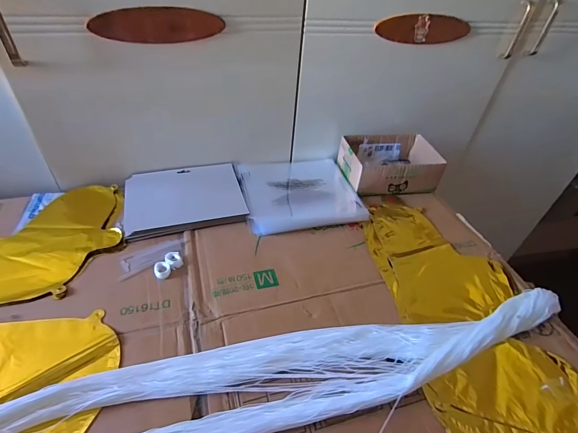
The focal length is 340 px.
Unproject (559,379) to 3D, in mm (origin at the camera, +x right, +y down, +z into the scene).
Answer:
(351, 212, 440)

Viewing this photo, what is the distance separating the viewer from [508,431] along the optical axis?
39.1cm

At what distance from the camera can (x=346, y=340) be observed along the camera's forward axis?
43.5 centimetres

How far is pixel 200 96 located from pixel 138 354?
0.488 metres

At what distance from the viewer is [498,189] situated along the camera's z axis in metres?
1.290

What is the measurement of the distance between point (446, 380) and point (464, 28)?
2.040 feet

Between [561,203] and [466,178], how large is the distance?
507 millimetres

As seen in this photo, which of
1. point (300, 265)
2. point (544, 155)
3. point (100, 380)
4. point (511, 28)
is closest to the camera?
point (100, 380)

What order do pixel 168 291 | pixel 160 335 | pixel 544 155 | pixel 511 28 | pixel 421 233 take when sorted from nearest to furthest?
1. pixel 160 335
2. pixel 168 291
3. pixel 421 233
4. pixel 511 28
5. pixel 544 155

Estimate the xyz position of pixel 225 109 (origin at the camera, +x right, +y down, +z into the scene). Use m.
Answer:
(-0.132, -0.221, 0.701)

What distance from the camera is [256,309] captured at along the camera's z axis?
475 mm

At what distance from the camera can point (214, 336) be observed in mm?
441

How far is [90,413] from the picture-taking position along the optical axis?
0.368m

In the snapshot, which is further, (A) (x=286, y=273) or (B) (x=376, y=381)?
(A) (x=286, y=273)

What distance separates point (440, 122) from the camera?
83.7 centimetres

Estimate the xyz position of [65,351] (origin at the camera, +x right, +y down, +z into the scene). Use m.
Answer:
(-0.272, 0.165, 0.409)

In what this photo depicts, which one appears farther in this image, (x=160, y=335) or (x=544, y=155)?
(x=544, y=155)

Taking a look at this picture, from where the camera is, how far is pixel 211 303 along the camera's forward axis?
476 millimetres

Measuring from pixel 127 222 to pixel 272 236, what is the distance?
249 mm

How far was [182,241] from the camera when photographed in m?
0.561

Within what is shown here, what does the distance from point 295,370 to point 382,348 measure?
0.116 meters

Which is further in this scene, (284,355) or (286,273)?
(286,273)

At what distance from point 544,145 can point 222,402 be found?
1.260 metres
